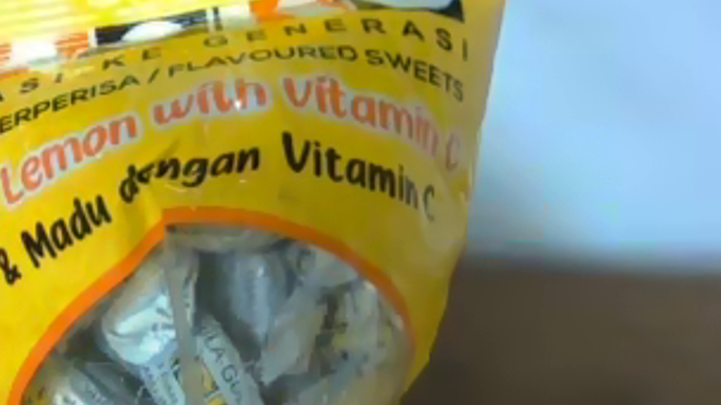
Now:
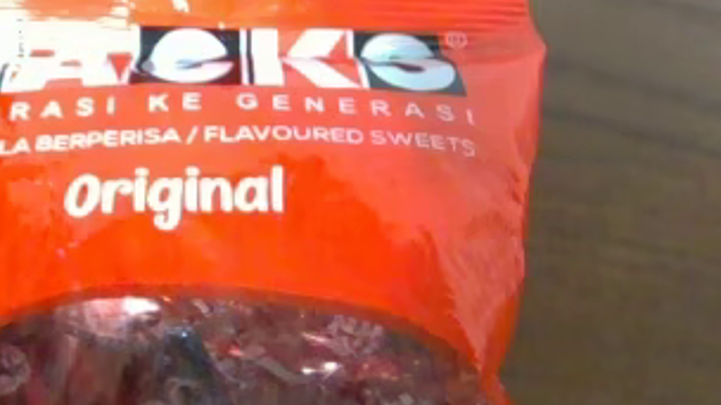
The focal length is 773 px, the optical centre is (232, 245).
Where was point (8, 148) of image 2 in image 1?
moved
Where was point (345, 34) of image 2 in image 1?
moved
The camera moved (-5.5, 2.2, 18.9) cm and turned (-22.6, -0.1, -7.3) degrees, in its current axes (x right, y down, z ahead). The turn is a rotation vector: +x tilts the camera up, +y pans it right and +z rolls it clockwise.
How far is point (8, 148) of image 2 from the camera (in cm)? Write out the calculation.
Match in image 1: it moved, so can't triangulate
Depth by eye ~ 11.0 cm
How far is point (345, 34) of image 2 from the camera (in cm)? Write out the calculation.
Match in image 1: it moved, so can't triangulate
Depth by eye ~ 11.9 cm
